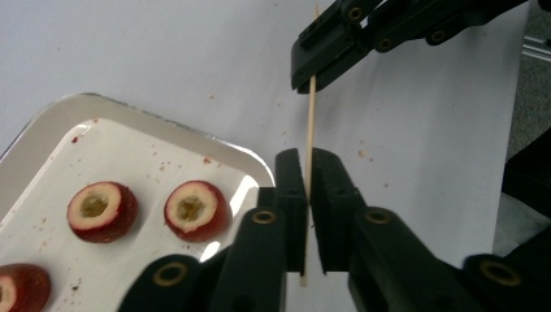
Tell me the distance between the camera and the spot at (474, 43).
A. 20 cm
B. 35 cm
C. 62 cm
A

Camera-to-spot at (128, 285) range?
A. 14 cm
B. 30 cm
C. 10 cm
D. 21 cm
A

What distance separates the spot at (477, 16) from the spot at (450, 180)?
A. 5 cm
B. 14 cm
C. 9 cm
C

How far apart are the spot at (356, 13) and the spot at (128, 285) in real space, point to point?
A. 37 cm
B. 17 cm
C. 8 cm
B

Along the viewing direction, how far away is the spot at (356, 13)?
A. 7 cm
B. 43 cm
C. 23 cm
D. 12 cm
D

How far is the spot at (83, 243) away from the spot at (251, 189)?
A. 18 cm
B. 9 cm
B

